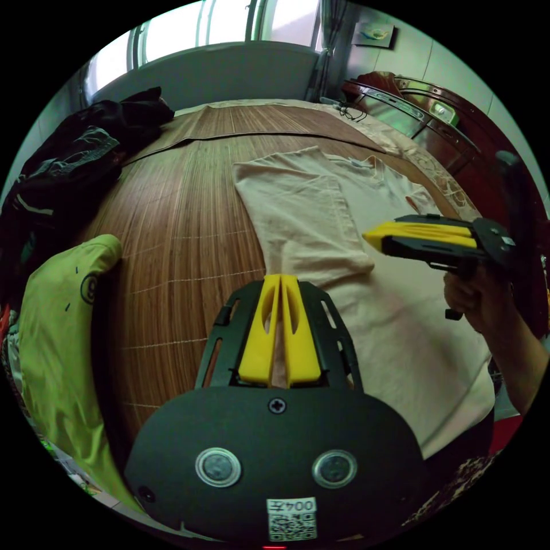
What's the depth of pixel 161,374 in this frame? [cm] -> 23.2 cm
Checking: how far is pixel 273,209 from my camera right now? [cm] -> 40.0 cm
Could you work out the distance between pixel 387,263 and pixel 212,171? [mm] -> 648 mm
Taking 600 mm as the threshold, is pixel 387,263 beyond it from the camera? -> no
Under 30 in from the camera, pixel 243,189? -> yes
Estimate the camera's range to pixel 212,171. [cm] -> 48.1 cm
